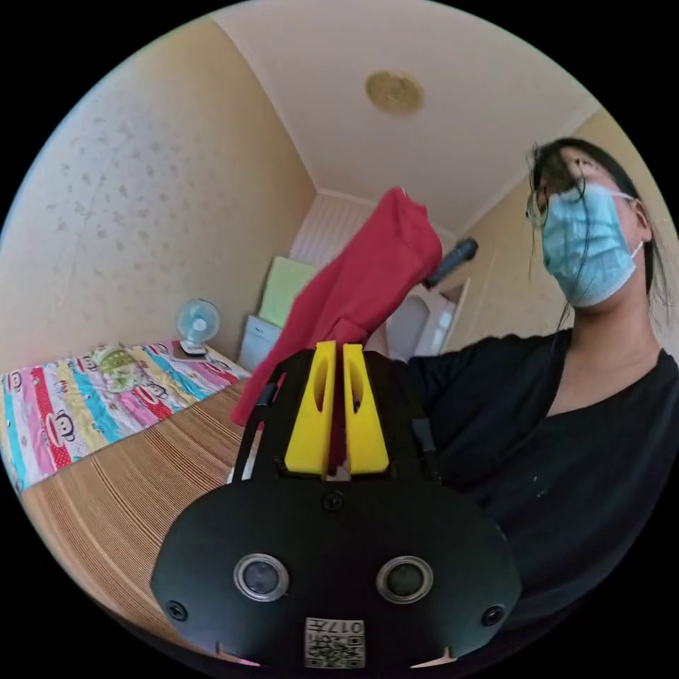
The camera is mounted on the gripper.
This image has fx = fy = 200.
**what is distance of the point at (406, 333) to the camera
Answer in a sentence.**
The distance between the lens and the point at (406, 333) is 252.9 centimetres.

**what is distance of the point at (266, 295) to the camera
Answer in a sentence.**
The distance between the lens and the point at (266, 295) is 232.7 centimetres.

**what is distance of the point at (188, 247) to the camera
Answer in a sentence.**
The distance between the lens and the point at (188, 247) is 105.7 centimetres.

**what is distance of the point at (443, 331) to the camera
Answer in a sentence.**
The distance between the lens and the point at (443, 331) is 256.0 centimetres.

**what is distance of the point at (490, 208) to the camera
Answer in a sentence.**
The distance between the lens and the point at (490, 208) is 158.9 centimetres.

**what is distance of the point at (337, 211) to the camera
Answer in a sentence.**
The distance between the lens and the point at (337, 211) is 247.4 centimetres.

